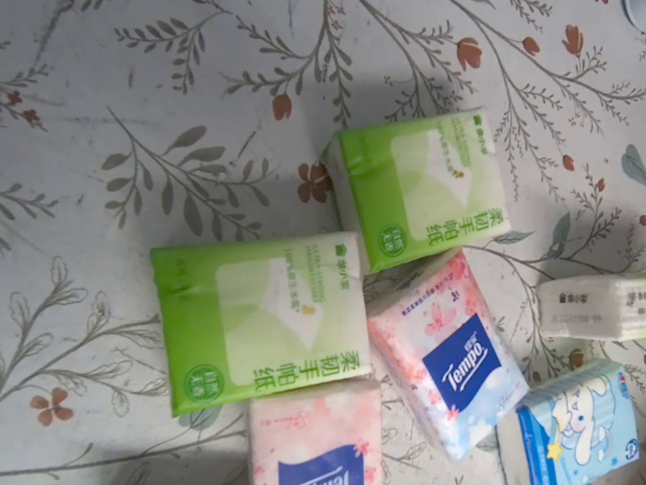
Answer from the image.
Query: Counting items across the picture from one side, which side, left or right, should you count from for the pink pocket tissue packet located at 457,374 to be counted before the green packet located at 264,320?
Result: right
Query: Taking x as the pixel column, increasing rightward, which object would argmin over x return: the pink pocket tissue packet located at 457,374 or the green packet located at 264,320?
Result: the green packet
